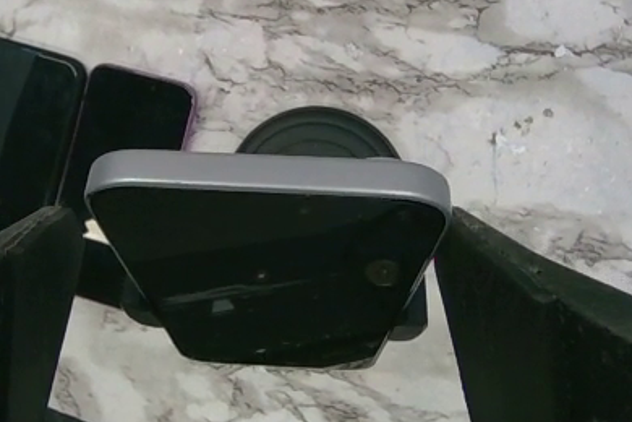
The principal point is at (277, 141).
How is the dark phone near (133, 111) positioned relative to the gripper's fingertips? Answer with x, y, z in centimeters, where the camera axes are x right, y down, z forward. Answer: (-8.3, -3.8, 24.3)
